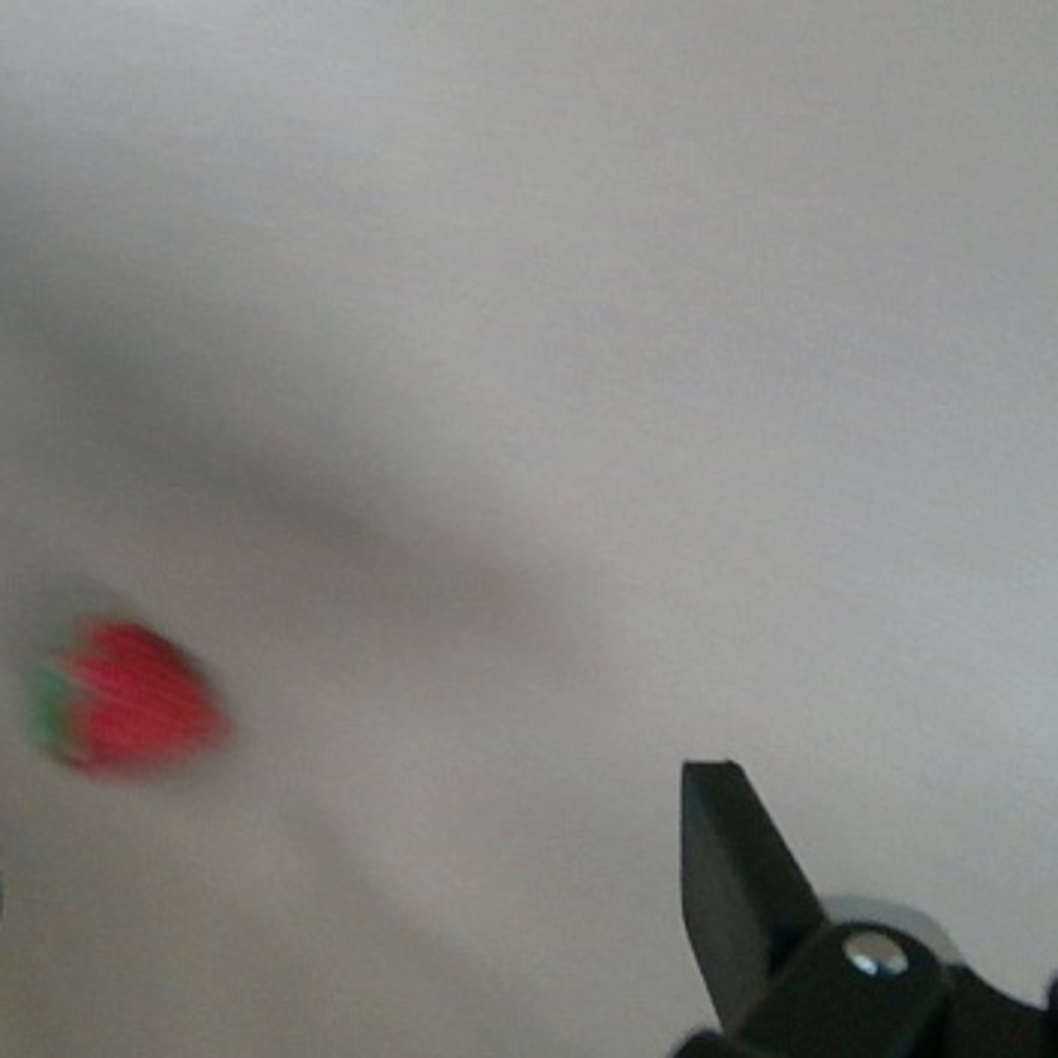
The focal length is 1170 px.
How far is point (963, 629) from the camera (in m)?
0.22
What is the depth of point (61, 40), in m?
0.24
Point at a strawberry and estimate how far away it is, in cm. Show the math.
Position in the image: (130, 695)
Opposite edges: (64, 655), (184, 760)
Size in pixels = sqrt((184 - 64)^2 + (760 - 655)^2) = 159 px
Real size: about 3.3 cm
Depth = focal length * real size / size in pixels = 1170 * 3.3 / 159 = 24.3 cm
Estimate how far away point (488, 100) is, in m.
0.23
